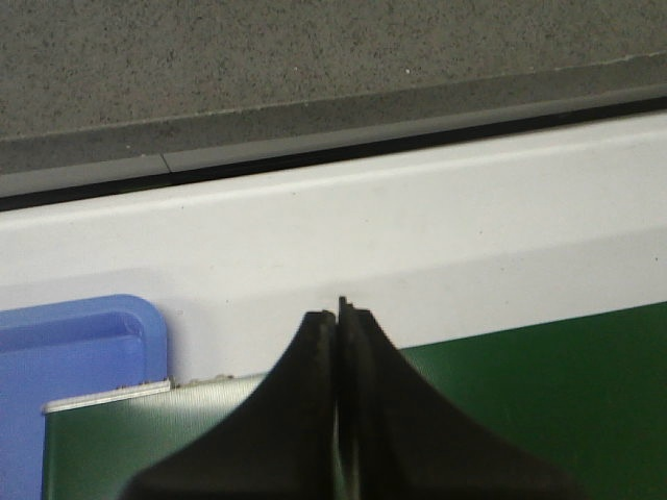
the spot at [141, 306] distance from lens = 14.5 in
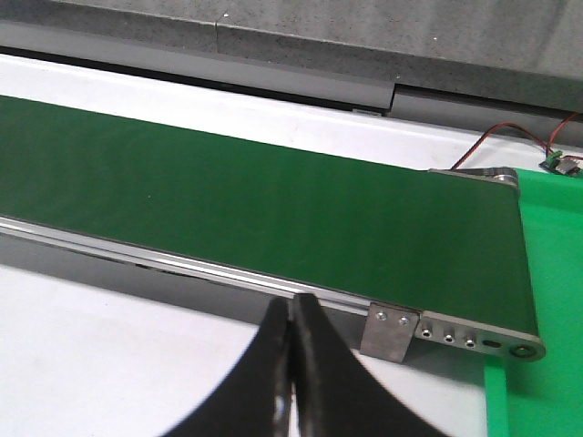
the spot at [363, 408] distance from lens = 2.6 in
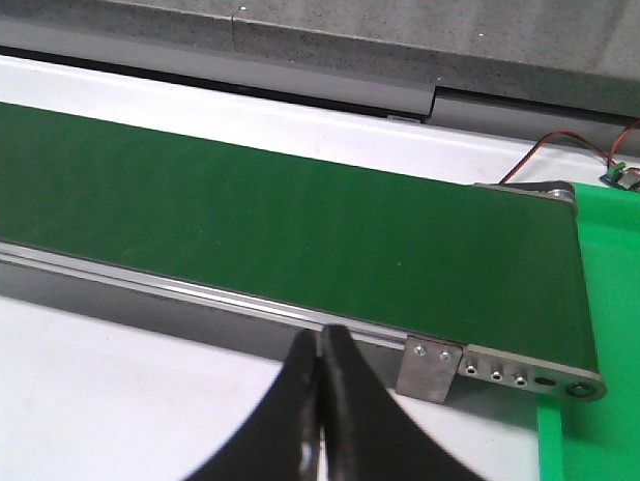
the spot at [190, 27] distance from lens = 21.6 in
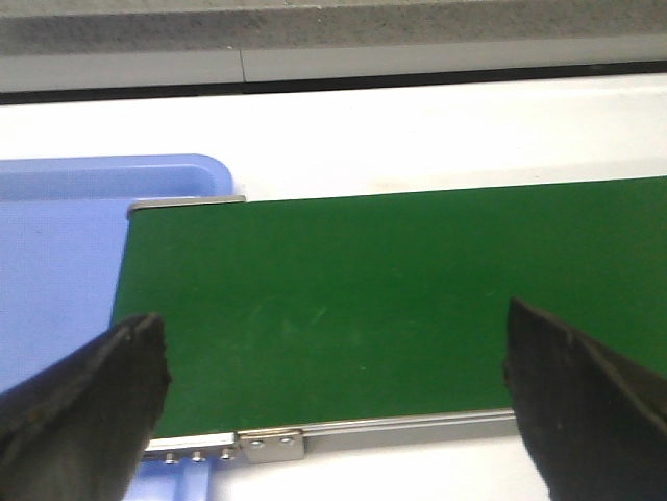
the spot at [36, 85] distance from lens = 19.2 in
